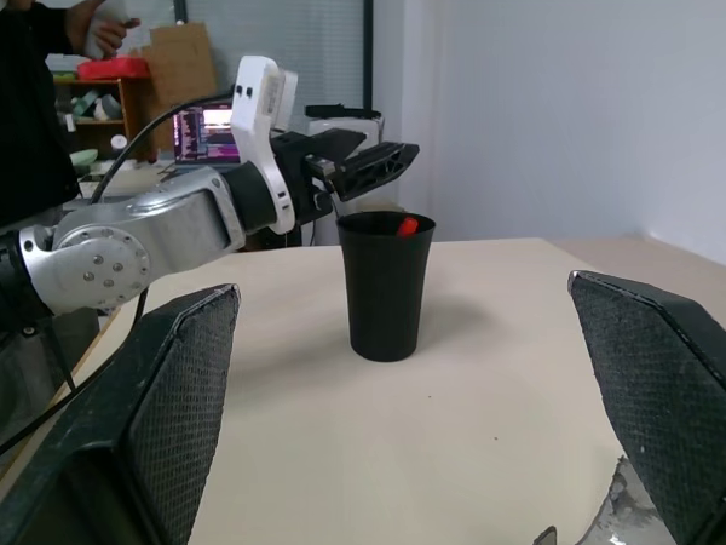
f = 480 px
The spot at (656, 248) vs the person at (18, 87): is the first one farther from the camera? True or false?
False.
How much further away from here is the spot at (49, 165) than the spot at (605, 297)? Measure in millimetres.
830
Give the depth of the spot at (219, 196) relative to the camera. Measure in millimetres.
301
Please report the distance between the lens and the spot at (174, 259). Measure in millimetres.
296
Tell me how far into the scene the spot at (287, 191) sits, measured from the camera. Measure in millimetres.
316
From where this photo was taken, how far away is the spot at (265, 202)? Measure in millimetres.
315
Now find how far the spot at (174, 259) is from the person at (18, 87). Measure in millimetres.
857
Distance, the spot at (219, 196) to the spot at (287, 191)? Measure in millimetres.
44
